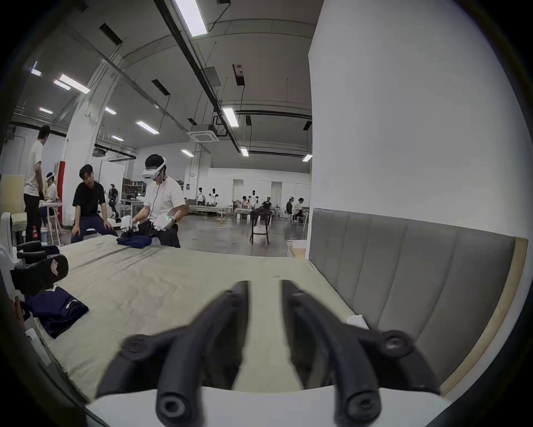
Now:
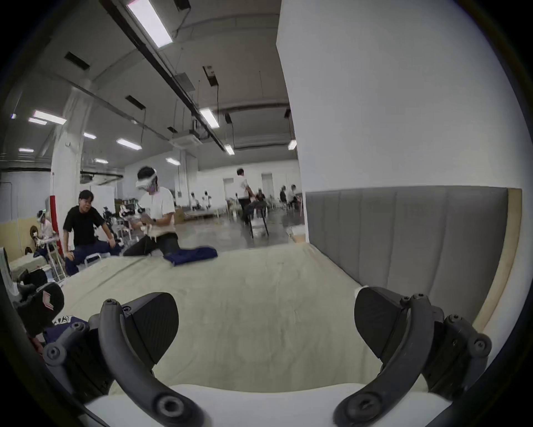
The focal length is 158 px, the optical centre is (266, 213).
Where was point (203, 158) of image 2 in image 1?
[217, 155]
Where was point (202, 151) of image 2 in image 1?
[217, 148]
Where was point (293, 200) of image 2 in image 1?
[298, 213]
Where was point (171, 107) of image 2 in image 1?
[195, 99]
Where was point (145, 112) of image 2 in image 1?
[168, 99]
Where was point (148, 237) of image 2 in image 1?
[152, 225]
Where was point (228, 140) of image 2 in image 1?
[245, 142]
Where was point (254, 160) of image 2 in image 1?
[267, 166]
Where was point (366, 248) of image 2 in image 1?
[366, 276]
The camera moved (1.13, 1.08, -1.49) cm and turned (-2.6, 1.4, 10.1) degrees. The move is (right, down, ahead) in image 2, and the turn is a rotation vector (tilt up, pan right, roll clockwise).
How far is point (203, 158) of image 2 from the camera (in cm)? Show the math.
In image 1: (217, 155)
Lens distortion: too large to triangulate
Estimated depth ~ 750.6 cm
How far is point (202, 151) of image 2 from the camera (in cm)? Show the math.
In image 1: (217, 148)
Lens distortion: too large to triangulate
Estimated depth ~ 746.7 cm
